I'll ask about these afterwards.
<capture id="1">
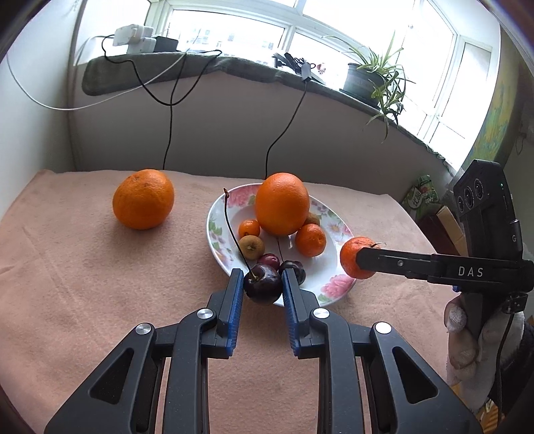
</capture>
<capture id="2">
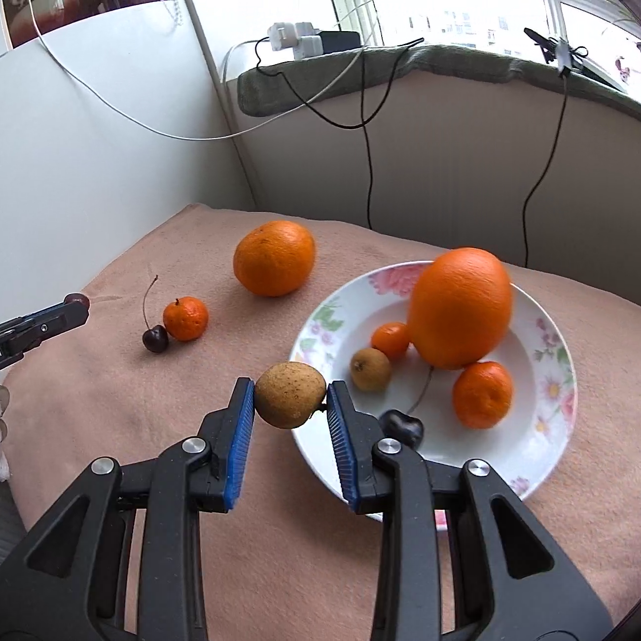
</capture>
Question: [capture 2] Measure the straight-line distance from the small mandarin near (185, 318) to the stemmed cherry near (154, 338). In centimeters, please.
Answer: Approximately 3.7 cm

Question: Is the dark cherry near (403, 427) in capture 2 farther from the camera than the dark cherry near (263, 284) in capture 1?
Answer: Yep

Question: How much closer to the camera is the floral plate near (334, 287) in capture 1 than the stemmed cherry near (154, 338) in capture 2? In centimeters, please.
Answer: 6.3 cm

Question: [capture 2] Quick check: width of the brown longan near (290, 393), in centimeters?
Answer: Approximately 2.9 cm

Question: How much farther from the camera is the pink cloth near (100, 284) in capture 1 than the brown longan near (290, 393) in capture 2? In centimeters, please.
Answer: 3.1 cm

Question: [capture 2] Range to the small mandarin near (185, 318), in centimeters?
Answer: Approximately 24.4 cm

